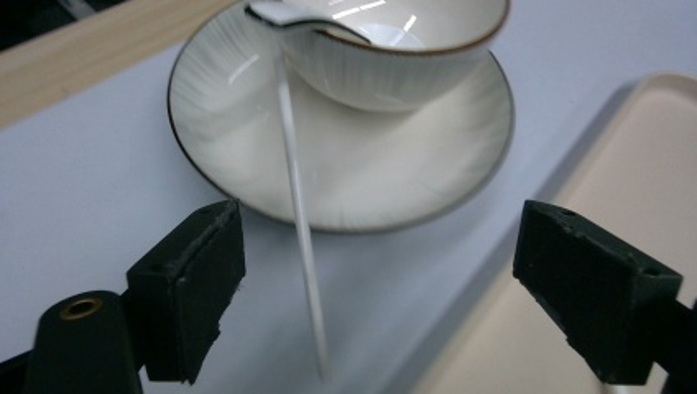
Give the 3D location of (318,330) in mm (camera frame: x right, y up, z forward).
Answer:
(-14, -60, 160)

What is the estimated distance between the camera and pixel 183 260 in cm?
6.8

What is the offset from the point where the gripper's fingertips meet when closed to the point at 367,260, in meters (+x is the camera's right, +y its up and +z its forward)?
(0.000, -0.024, 0.064)

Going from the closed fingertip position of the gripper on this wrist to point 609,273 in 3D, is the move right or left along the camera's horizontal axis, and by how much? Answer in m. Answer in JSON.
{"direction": "right", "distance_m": 0.039}

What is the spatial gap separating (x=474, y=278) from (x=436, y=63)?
0.338 feet

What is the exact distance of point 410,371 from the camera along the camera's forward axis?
153mm

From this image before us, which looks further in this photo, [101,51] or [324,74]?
[101,51]

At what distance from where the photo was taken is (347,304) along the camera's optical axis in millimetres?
167

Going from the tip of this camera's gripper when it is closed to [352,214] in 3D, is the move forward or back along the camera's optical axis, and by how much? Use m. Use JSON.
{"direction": "forward", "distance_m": 0.058}

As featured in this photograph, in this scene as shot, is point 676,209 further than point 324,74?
Yes

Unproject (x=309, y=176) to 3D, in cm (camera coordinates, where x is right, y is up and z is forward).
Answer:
(-2.0, 1.1, 18.8)

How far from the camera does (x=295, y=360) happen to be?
0.154m

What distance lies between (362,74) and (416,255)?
9.1cm

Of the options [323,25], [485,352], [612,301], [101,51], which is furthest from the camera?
[101,51]

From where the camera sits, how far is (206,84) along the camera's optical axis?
0.649ft

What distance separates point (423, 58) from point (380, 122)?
7.0 centimetres

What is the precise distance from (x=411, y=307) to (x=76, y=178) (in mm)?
185

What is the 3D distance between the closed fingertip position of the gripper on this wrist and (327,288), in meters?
0.069

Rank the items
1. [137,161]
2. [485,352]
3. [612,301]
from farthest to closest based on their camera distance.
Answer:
[137,161]
[485,352]
[612,301]

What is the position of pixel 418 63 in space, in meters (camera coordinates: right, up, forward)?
(0.028, 0.054, 0.144)

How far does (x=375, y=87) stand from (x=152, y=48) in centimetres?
19.7

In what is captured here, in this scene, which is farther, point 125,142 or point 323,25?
point 125,142

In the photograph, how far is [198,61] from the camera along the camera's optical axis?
19.6cm

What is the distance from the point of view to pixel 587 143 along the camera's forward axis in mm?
222

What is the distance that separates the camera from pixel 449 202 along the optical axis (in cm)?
16.1

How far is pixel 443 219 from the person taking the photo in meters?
0.192

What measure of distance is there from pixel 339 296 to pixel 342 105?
0.110m
